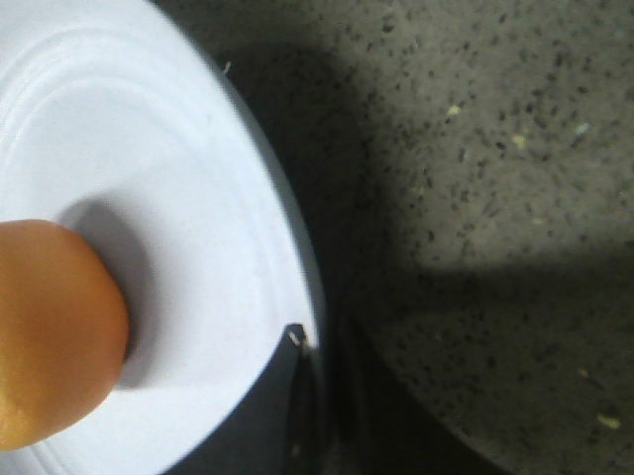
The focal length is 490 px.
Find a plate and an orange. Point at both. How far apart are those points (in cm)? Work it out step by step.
Plate: pixel (133, 147), depth ~ 14.6 cm
Orange: pixel (62, 307), depth ~ 13.5 cm
Offset in the image plane ~ 4.8 cm
Depth offset = 14.6 - 13.5 = 1.1 cm
Distance = sqrt(offset in the image plane**2 + depth offset**2) = sqrt(4.8**2 + 1.1**2) = 4.9 cm
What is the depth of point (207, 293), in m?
0.14
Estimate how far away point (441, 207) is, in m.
0.12
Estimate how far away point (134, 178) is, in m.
0.15
